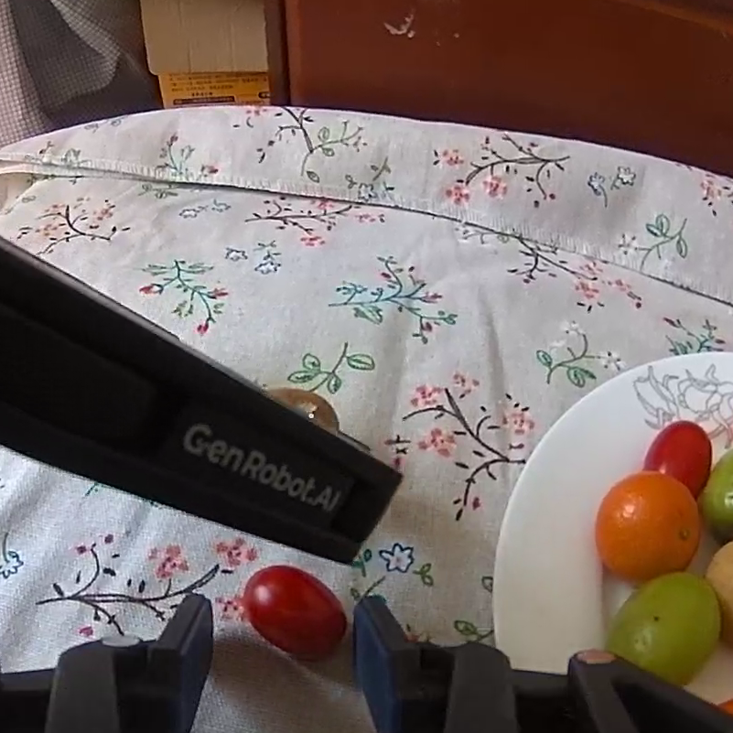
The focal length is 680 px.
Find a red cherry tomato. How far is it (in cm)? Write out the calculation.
Position in the image: (285, 602)
Edges: (250, 579), (338, 642)
Size in the image = sqrt((338 - 250)^2 + (642 - 579)^2) = 108 px
Actual size ≈ 2.6 cm
Distance from the camera = focal length * actual size / size in the image = 680 * 2.6 / 108 = 16.4 cm
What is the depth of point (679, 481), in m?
0.169
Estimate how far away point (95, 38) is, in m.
0.440
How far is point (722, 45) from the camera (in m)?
0.220
